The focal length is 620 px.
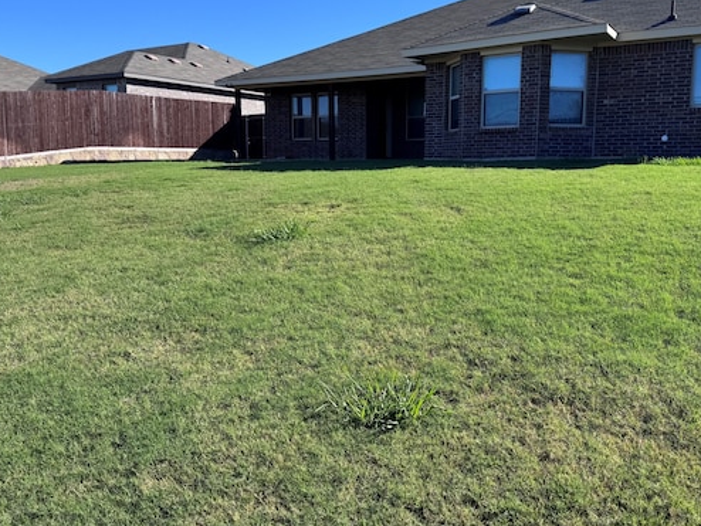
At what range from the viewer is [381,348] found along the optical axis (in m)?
4.06

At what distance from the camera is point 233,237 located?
656 centimetres

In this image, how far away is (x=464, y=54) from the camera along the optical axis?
44.5 ft

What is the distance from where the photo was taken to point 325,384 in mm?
3743

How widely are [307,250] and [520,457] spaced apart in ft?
11.0

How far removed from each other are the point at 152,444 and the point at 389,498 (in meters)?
1.31

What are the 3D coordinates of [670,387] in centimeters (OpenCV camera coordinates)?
(177, 69, 337)

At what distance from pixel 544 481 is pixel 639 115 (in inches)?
469

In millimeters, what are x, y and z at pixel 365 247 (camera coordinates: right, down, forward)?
(143, -149, 5857)

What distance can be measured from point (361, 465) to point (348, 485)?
0.14 m

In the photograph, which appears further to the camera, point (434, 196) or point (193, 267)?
point (434, 196)

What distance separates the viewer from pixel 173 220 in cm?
755

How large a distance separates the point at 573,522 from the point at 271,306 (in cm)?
276

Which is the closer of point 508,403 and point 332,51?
point 508,403

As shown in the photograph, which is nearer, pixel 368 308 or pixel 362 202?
pixel 368 308

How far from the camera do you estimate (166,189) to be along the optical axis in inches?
394

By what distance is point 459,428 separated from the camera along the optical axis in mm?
3264

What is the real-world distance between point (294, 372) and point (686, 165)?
885 centimetres

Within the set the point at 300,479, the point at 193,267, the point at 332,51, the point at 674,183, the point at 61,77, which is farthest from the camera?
the point at 61,77

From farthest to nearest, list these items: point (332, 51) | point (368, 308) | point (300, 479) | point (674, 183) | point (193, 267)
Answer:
1. point (332, 51)
2. point (674, 183)
3. point (193, 267)
4. point (368, 308)
5. point (300, 479)

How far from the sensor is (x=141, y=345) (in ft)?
14.6

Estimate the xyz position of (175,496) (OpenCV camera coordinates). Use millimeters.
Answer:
(-816, 1092, 3020)

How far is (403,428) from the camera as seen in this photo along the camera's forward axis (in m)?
3.31
